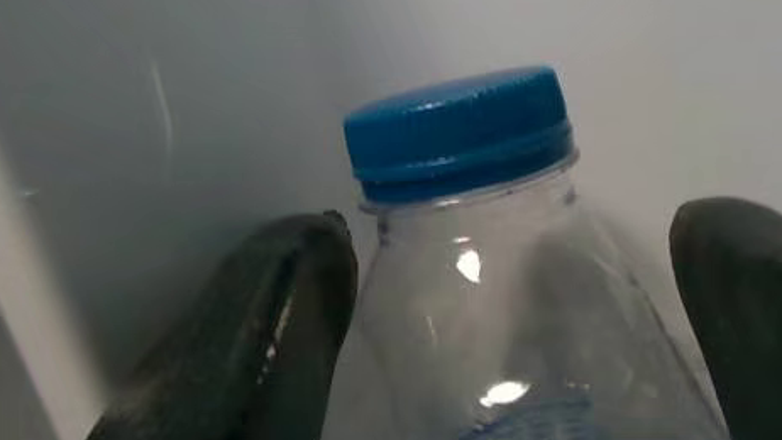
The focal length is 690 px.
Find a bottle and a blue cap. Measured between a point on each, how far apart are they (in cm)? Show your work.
Bottle: pixel (520, 415), depth ≈ 9.2 cm
Blue cap: pixel (437, 141), depth ≈ 8.8 cm
Offset across the image ≈ 3.8 cm
Depth offset = 9.2 − 8.8 = 0.4 cm
Straight-line distance = √(offset across the image² + depth offset²) = √(3.8² + 0.4²) = 3.8 cm
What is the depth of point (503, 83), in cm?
8.7
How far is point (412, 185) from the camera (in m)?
0.090
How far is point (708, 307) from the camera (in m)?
0.090
